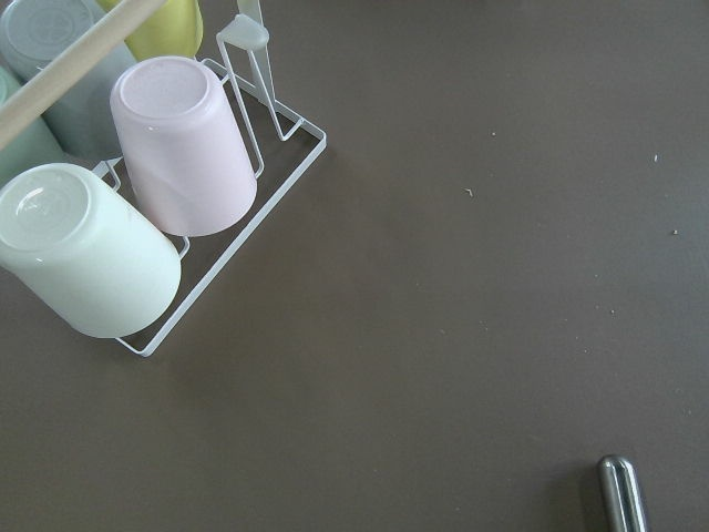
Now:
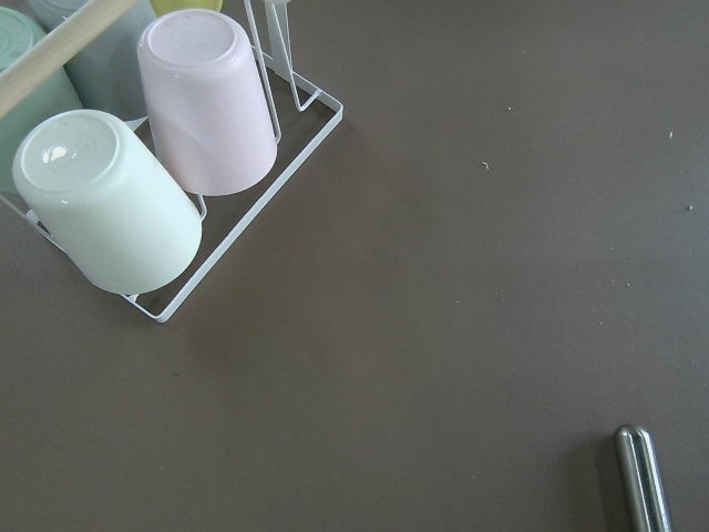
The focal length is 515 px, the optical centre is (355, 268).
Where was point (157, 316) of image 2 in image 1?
[141, 351]
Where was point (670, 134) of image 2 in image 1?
[655, 158]
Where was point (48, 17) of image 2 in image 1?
[22, 67]
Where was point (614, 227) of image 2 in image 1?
[598, 253]
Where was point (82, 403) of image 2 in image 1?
[67, 440]
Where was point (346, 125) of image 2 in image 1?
[329, 153]
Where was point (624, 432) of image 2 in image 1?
[607, 463]
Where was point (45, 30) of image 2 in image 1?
[20, 81]
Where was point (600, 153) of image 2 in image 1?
[585, 178]
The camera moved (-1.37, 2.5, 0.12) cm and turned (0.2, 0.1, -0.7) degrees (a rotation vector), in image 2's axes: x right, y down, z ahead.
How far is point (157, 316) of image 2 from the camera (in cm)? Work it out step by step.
Same point in image 1: (141, 351)
Lens distortion: small
Without the rotation = (141, 351) rotated by (-0.2, -0.1, 0.7) degrees = (139, 350)
Parallax in y = 350 - 316 = 34 px
Pixels from centre = 350 - 268 = 82 px
Depth = (focal length × move down - pixels from centre × move ahead) / parallax = (515 × 2.5 - 82 × 0.12) / 34 = (1287.5 - 9.84) / 34 = 1277.66 / 34 = 37.6 cm
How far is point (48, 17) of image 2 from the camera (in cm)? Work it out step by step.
Same point in image 1: (22, 67)
Lens distortion: small
Without the rotation = (22, 67) rotated by (-0.2, -0.1, 0.7) degrees = (24, 65)
Parallax in y = 65 - 17 = 48 px
Pixels from centre = 65 - 268 = -203 px
Depth = (focal length × move down - pixels from centre × move ahead) / parallax = (515 × 2.5 - (-203) × 0.12) / 48 = (1287.5 - (-24.36)) / 48 = 1311.86 / 48 = 27.3 cm
